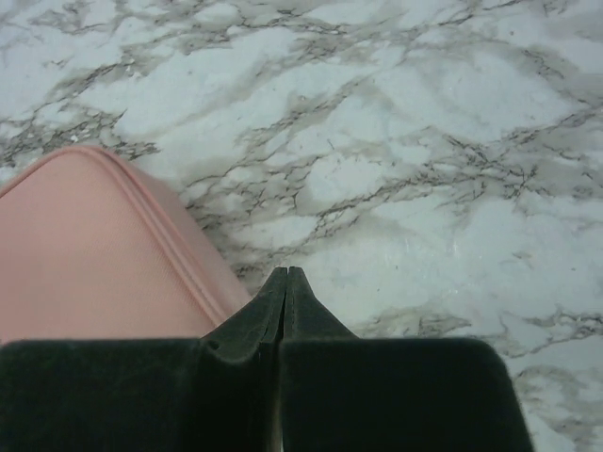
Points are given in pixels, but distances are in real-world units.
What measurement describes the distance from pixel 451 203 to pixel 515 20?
0.581 feet

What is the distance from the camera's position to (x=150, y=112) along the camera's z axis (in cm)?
35.1

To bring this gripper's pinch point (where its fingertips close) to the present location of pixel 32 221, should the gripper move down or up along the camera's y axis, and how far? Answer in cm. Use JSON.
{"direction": "up", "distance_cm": 2.4}

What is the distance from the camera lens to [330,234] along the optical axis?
310 mm

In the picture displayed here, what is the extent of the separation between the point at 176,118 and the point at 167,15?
0.374 ft

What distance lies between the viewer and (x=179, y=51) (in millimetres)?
359

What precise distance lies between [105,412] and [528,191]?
334 mm

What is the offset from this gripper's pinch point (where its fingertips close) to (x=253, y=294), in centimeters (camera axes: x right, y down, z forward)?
(-3.6, 3.6, 16.1)

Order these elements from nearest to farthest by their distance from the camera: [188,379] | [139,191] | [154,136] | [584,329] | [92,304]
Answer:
[188,379] < [92,304] < [139,191] < [584,329] < [154,136]

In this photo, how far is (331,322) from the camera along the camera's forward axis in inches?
3.50

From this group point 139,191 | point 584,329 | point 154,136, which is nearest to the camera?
point 139,191

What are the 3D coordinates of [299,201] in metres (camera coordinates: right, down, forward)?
(-0.004, -0.022, 0.318)

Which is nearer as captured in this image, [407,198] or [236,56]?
[407,198]

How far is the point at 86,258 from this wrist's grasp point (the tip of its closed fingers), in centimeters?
14.8

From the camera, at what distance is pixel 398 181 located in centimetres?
31.1

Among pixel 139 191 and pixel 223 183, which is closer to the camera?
pixel 139 191

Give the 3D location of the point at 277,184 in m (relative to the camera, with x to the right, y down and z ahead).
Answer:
(-0.023, -0.038, 0.323)

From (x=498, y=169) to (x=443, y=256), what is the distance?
3.38 inches

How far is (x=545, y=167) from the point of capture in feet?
0.977

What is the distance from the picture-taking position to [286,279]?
129 millimetres

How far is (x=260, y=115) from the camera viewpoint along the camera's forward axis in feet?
1.104

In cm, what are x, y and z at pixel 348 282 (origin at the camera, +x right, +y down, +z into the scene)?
(3.6, 4.4, 30.2)

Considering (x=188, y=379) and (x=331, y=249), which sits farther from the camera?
(x=331, y=249)

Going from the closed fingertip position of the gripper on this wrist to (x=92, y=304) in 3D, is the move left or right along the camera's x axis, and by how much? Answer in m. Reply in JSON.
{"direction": "left", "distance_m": 0.120}

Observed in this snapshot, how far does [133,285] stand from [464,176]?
0.261 meters

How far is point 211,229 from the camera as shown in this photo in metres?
0.324
